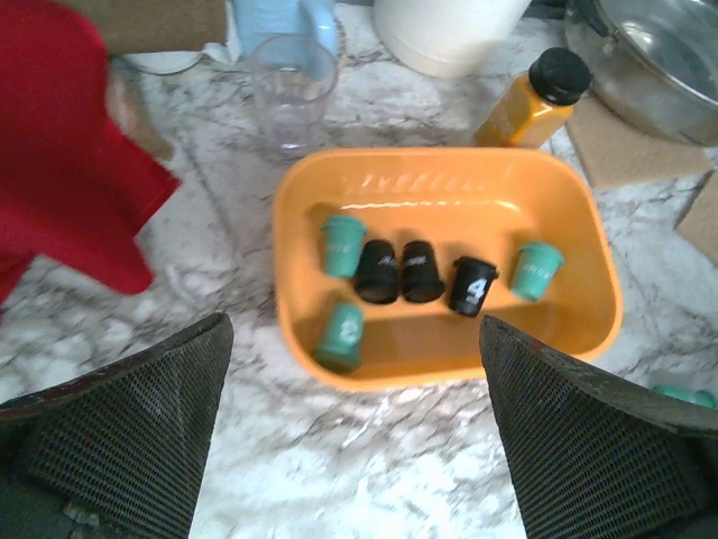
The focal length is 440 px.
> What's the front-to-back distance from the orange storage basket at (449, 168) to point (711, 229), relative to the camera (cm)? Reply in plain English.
8.9 centimetres farther.
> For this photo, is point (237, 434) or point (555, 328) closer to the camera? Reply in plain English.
It looks like point (237, 434) is nearer.
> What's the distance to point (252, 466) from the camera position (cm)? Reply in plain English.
The depth is 29.5 centimetres.
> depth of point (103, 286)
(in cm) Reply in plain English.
Maybe 31.1 centimetres.
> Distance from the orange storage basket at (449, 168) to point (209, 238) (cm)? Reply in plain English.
They're about 19.3 centimetres apart.
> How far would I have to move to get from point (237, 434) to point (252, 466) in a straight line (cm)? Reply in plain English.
It comes to 2.4 centimetres.
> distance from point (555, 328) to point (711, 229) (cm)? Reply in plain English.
21.9 centimetres
